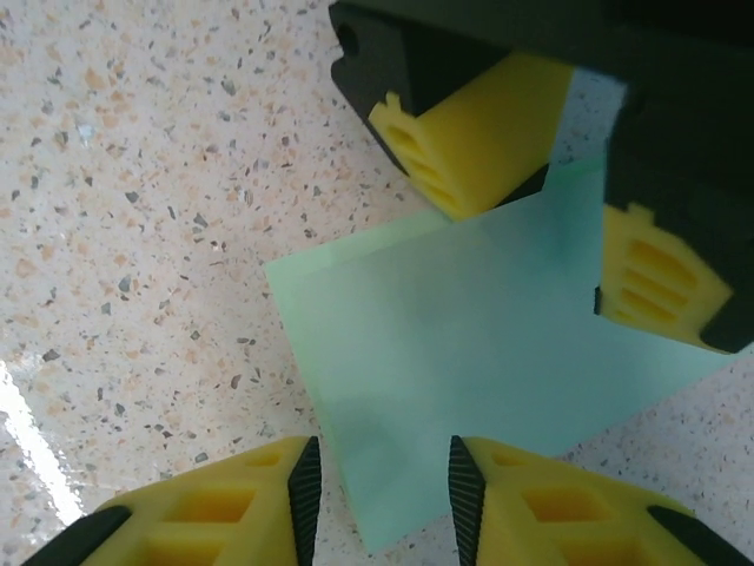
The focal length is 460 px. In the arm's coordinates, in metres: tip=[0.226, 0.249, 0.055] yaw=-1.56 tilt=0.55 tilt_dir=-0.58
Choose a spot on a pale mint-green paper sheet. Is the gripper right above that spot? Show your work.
Pale mint-green paper sheet: at (460, 329)
Going straight down, the gripper lands at: (333, 401)
Error right in the picture ≈ 0.042 m
Error up in the picture ≈ 0.021 m
Picture right, in the arm's axes = (cos(yaw), sin(yaw)) = (cos(-1.56), sin(-1.56)) = (0.011, -1.000)
Picture up, in the arm's axes = (-sin(yaw), cos(yaw)) = (1.000, 0.011)
Move = error right × picture right + error up × picture up = 0.042 × (0.011, -1.000) + 0.021 × (1.000, 0.011) = (0.021, -0.042) m
Target = tip + move = (0.226, 0.249) + (0.021, -0.042) = (0.247, 0.207) m
Length of the move = √(0.021² + (-0.042)²) = 0.047 m
Lined up (within 0.02 m)? 0.047 ≥ 0.02, so no
